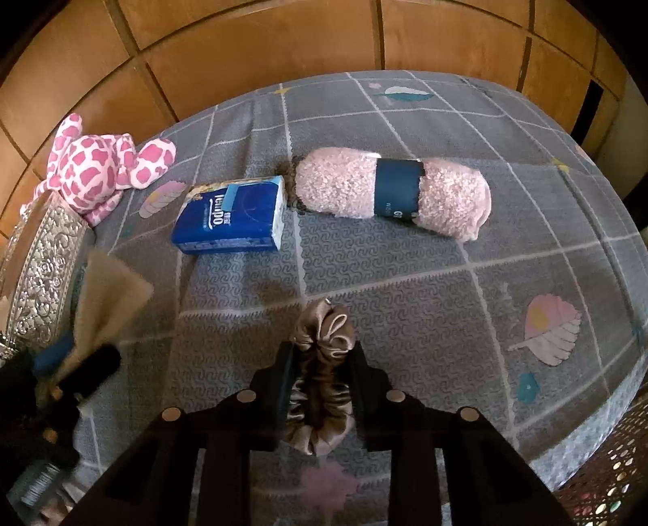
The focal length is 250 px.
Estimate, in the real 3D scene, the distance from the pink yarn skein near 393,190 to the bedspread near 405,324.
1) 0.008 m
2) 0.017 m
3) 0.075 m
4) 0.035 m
3
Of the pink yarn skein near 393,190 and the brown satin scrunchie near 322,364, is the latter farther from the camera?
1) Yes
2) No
2
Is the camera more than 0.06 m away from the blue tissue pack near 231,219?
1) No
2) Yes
2
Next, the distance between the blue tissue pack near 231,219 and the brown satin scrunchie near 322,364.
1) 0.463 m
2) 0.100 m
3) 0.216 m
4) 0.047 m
2
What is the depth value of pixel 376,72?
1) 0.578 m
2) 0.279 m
2
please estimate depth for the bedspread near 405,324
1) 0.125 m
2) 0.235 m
1
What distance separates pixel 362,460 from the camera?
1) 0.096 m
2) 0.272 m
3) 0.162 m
1
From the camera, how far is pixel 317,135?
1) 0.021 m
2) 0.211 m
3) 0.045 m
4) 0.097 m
2
